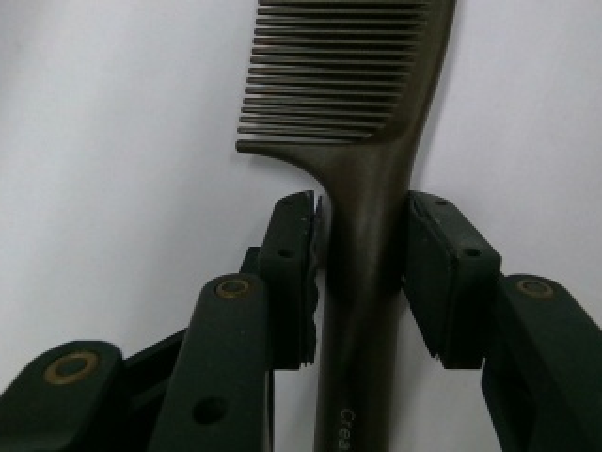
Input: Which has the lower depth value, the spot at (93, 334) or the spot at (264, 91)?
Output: the spot at (264, 91)
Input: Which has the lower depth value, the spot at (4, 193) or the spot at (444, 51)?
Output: the spot at (444, 51)
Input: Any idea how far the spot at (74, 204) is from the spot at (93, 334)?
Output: about 3.8 cm
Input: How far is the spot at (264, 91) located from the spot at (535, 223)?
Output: about 8.0 cm
